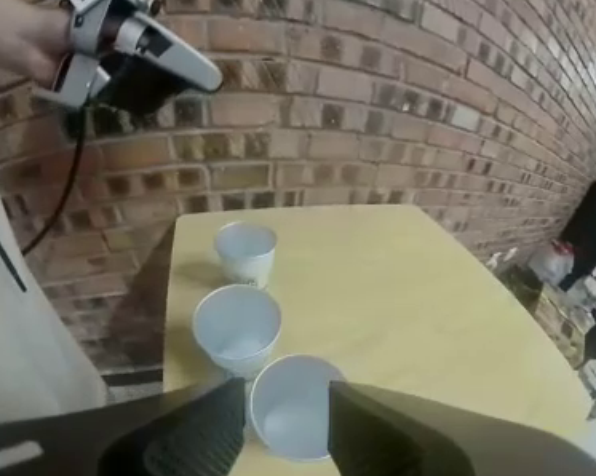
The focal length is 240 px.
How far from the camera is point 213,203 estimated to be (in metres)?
0.474

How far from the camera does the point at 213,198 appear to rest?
18.43 inches

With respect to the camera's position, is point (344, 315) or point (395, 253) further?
point (395, 253)

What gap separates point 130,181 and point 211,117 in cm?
18.8

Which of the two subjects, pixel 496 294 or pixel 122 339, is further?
pixel 122 339

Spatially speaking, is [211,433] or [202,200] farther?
[202,200]

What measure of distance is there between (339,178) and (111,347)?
847 mm

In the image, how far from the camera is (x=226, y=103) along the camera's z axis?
1.224 feet

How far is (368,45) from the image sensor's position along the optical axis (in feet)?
1.243

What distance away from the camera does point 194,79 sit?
0.631 ft

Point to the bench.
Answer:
(416,297)

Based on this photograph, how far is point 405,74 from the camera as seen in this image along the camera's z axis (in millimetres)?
431

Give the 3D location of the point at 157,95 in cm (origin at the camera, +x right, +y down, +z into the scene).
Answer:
(-14.1, -15.0, 21.0)

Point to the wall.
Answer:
[304, 58]

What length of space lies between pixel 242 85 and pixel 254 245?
0.882ft

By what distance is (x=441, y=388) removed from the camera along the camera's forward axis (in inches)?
9.37

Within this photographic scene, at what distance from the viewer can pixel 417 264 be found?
43.0 centimetres

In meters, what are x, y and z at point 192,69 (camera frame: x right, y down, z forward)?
(-0.092, -0.153, 0.185)

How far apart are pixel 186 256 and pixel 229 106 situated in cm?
26.1

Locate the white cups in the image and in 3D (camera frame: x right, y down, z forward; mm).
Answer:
(237,326), at (-64, 94, 241)
